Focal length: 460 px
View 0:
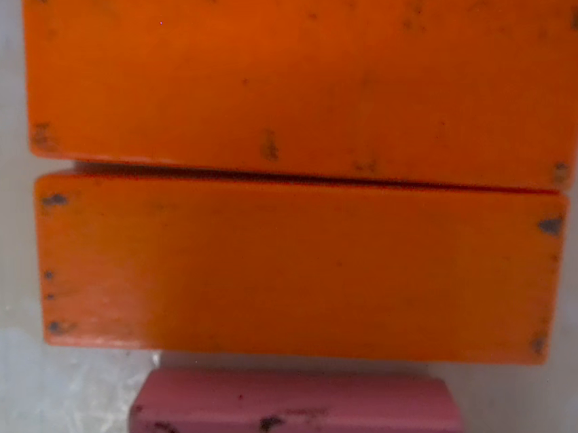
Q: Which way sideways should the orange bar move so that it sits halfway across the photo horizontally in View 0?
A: Right.
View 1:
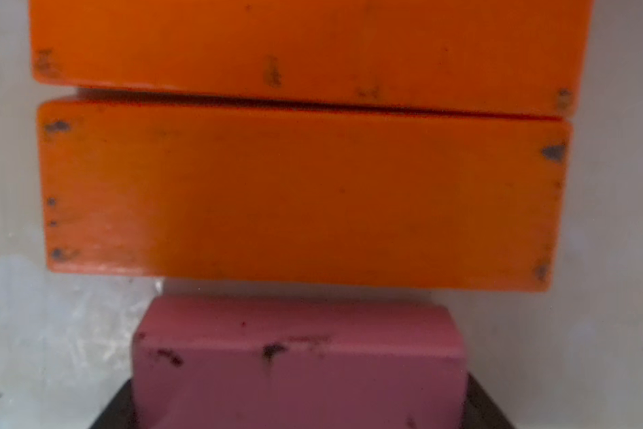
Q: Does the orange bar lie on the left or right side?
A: Left.
